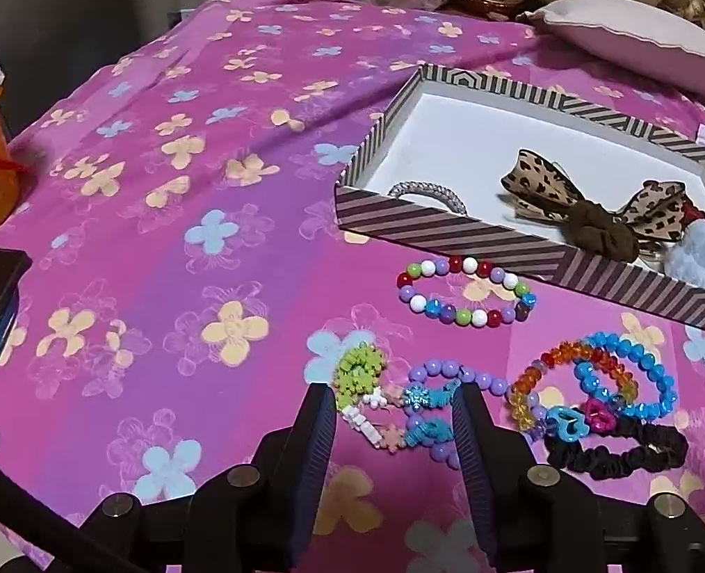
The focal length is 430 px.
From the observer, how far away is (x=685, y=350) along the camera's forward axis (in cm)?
21.7

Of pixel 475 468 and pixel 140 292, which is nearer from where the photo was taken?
pixel 475 468

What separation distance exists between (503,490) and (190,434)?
0.17 meters

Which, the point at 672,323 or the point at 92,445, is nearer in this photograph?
the point at 92,445

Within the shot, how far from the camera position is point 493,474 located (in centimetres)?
7.9

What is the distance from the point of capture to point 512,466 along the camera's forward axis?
0.08 meters

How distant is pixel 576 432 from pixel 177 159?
355 mm

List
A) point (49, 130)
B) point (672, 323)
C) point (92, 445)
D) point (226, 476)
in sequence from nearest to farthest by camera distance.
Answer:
point (226, 476)
point (92, 445)
point (672, 323)
point (49, 130)

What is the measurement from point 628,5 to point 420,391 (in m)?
0.63

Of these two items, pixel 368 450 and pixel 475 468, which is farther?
pixel 368 450

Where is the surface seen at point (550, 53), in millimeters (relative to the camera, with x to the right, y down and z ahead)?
(292, -357, 527)

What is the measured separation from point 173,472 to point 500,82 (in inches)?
16.71

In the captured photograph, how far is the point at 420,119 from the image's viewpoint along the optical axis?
15.01 inches

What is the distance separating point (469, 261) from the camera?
0.26 meters

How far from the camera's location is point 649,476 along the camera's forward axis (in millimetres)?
171

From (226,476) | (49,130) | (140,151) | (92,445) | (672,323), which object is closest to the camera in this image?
(226,476)

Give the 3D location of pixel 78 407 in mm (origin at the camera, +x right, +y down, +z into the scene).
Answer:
(-165, 71, 209)

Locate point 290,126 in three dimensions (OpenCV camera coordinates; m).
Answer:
(-0.057, -0.140, 0.355)

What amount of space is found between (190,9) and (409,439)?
5.483 feet

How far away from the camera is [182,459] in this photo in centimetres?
19.3

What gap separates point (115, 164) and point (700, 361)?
48.6cm

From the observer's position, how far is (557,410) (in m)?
0.19

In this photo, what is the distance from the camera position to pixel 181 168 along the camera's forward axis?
33.1 centimetres
